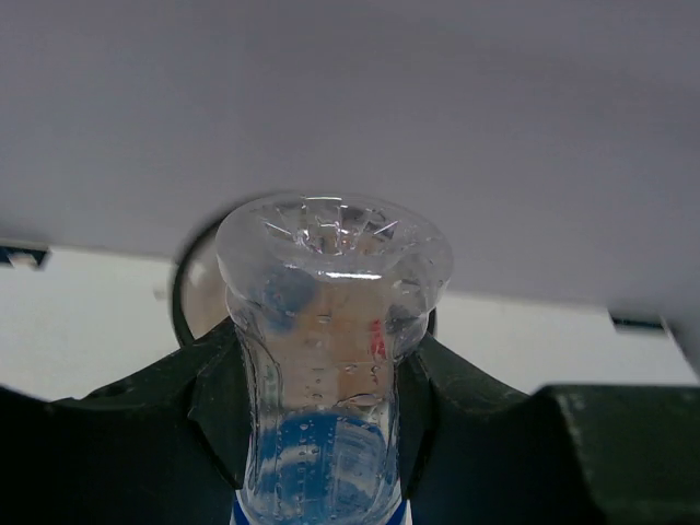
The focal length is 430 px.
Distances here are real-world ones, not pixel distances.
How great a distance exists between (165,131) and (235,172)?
83 millimetres

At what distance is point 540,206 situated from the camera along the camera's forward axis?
1.779 feet

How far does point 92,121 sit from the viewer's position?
0.433 m

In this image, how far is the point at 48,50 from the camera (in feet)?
1.247

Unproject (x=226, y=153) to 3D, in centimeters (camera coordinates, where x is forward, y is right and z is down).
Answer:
(47.0, -12.6, -12.4)

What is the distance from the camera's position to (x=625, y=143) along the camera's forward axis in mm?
474

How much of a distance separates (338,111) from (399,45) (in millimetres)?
85

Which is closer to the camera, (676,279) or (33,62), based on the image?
(33,62)

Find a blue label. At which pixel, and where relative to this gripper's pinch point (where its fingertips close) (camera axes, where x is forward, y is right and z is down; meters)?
[326,465], offset (-0.024, 0.001, 0.042)

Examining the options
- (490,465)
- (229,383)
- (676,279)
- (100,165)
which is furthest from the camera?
(676,279)

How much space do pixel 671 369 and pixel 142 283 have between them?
32.13 inches

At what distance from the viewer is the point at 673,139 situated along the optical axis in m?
0.472

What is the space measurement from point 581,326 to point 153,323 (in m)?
0.651

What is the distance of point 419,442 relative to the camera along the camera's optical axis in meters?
0.086

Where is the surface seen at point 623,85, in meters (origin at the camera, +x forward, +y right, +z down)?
(0.422, 0.281, -0.180)

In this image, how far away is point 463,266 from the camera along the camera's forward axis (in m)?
0.628

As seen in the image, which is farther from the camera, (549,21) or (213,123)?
(213,123)

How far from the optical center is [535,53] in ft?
1.300
